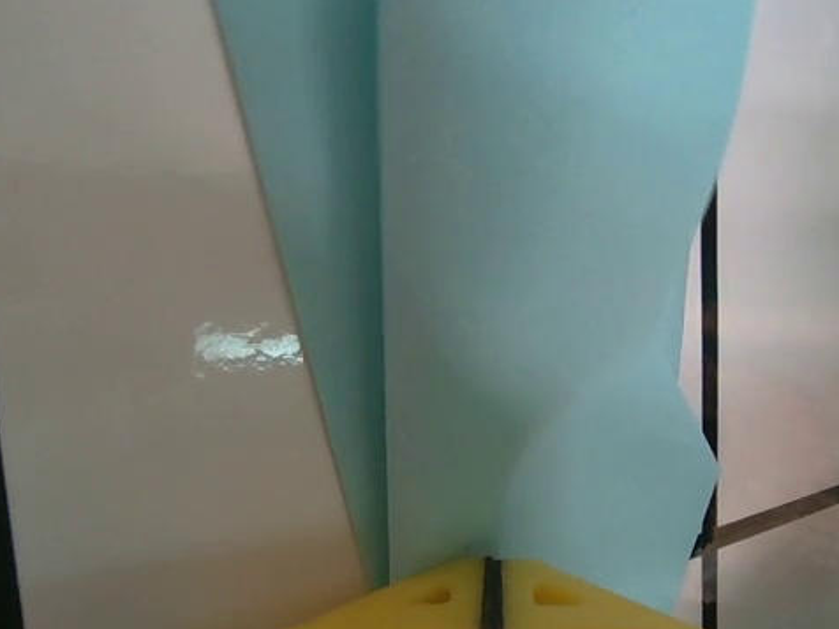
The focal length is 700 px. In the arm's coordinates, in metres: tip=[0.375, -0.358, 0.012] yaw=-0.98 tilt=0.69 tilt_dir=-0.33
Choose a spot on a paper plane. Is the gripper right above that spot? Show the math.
Paper plane: at (540, 229)
Going straight down, the gripper lands at: (481, 584)
Gap right in the image: about 0.006 m
Gap up in the image: about 0.049 m
Image right, in the arm's axes = (cos(yaw), sin(yaw)) = (cos(-0.98), sin(-0.98)) = (0.557, -0.830)
Image up, in the arm's axes = (-sin(yaw), cos(yaw)) = (0.830, 0.557)
Move = gap right * image right + gap up * image up = 0.006 * (0.557, -0.830) + 0.049 * (0.830, 0.557) = (0.044, 0.022) m
Goal = tip + move = (0.375, -0.358) + (0.044, 0.022) = (0.419, -0.336) m
Distance to move = sqrt(0.044^2 + 0.022^2) = 0.049 m
Lined up (within 0.02 m)? 0.049 >= 0.02, so no
